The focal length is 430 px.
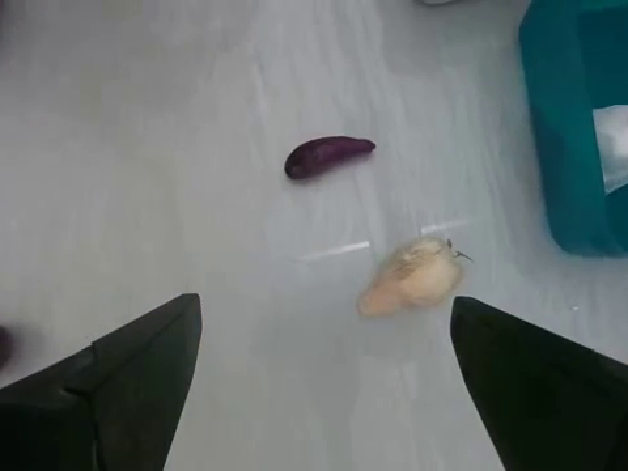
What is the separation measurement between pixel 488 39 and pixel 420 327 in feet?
0.663

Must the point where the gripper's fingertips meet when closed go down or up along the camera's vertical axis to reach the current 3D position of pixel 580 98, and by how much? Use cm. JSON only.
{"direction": "up", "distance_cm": 8.9}

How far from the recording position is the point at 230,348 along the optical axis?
0.273 m

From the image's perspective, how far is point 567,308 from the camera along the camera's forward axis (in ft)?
0.897

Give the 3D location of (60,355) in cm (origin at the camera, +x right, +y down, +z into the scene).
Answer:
(-17.0, 8.1, 27.4)

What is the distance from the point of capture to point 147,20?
30.9cm

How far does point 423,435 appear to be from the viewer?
0.871 ft

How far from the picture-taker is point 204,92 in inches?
11.79

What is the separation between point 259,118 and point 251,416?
199 millimetres

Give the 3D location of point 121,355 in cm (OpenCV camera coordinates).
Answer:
(-3.2, 2.0, 6.8)

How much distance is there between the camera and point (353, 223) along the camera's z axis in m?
0.284

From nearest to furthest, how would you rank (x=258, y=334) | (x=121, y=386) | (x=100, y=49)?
(x=121, y=386) → (x=258, y=334) → (x=100, y=49)

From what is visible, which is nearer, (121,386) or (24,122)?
(121,386)

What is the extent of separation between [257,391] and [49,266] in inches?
6.60

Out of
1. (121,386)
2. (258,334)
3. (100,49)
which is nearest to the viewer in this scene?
(121,386)

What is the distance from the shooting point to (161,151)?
294 millimetres

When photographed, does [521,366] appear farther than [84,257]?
No

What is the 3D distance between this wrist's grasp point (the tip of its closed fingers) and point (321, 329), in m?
0.170

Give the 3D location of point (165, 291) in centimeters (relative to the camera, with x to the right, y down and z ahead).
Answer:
(-10.0, 3.7, 27.9)

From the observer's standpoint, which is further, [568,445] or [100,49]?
[100,49]

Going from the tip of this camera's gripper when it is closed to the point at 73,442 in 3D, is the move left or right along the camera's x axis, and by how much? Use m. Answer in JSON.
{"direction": "left", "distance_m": 0.035}

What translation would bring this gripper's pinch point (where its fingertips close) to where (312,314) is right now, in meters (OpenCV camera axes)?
(-0.006, 0.032, 0.166)

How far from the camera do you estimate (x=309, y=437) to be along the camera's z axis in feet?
0.871

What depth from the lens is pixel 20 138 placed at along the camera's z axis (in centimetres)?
29.8

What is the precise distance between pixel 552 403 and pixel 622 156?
0.698 feet

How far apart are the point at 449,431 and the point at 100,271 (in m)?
0.250

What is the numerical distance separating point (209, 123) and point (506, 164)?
0.666ft
